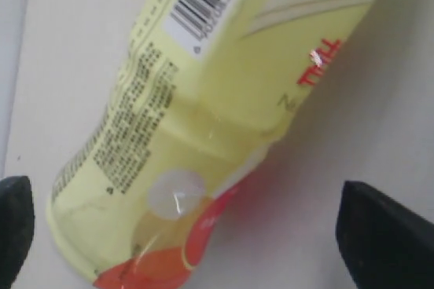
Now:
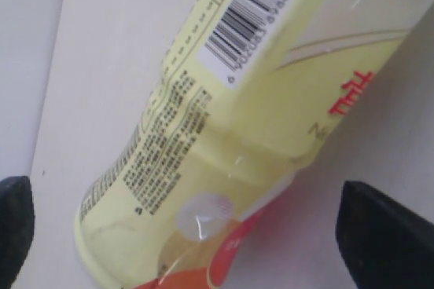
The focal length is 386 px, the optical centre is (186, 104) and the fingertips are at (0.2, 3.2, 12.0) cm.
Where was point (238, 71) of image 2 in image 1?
[204, 41]
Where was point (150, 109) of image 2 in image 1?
[118, 85]
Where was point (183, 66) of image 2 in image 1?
[149, 38]
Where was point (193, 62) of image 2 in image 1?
[159, 33]
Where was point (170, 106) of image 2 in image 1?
[138, 81]
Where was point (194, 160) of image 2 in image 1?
[163, 136]
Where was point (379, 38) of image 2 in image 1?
[347, 4]
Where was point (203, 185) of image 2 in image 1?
[173, 162]
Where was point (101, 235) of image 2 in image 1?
[72, 216]
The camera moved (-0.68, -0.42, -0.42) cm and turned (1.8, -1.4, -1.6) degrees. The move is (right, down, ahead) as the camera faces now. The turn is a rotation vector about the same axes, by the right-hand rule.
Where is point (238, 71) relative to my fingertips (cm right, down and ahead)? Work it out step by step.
In image 1: (204, 41)
Lens distortion: small
Corrected for the turn = (204, 41) rotated by (-1.8, 1.4, 1.6) degrees = (215, 54)
Disparity in x = 215 - 238 = -23 px
Pixels from centre = 215 - 186 = 29 px
Depth = (focal length * move right - pixels from centre * move ahead) / disparity = (386 * (-0.68) - 29 * (-0.42)) / (-23) = (-262.48 - (-12.18)) / (-23) = -250.3 / (-23) = 10.9 cm
Right of the camera = (x - centre x) * depth / focal length = (238 - 186) * 10.9 / 386 = 1.5 cm
Down from the camera = (y - centre y) * depth / focal length = (71 - 104) * 10.9 / 386 = -0.9 cm
Offset = (right, down, depth) - fingertips = (1.5, -0.9, 10.9) - (0.2, 3.2, 12.0) = (1.3, -4.1, -1.1) cm
Would closing now pinch that exact spot? no
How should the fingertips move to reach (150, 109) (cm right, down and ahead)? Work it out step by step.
In image 1: (118, 85)
Lens distortion: small
Corrected for the turn = (118, 85) rotated by (-1.8, 1.4, 1.6) degrees = (128, 95)
Disparity in x = 128 - 150 = -22 px
Pixels from centre = 128 - 186 = -58 px
Depth = (focal length * move right - pixels from centre * move ahead) / disparity = (386 * (-0.68) - (-58) * (-0.42)) / (-22) = (-262.48 - 24.36) / (-22) = -286.84 / (-22) = 13.0 cm
Right of the camera = (x - centre x) * depth / focal length = (150 - 186) * 13.0 / 386 = -1.2 cm
Down from the camera = (y - centre y) * depth / focal length = (109 - 104) * 13.0 / 386 = 0.2 cm
Offset = (right, down, depth) - fingertips = (-1.2, 0.2, 13.0) - (0.2, 3.2, 12.0) = (-1.4, -3.0, 1.0) cm
Would closing now pinch that exact spot? no
